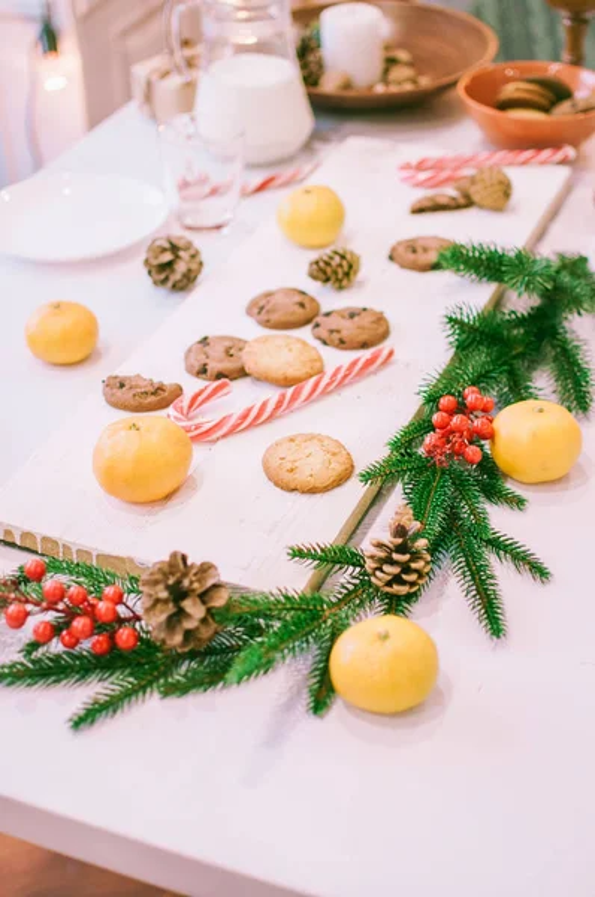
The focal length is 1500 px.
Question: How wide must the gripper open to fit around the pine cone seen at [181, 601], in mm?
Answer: Approx. 51mm

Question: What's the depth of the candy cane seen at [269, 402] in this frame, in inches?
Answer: Approx. 37.3in

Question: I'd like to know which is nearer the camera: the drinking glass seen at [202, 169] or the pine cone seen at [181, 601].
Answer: The pine cone

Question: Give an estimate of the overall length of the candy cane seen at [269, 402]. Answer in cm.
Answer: Approx. 14.2cm

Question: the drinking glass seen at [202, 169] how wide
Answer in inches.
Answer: Approx. 2.5in

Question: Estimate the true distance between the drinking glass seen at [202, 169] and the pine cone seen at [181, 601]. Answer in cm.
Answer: Approx. 54.0cm

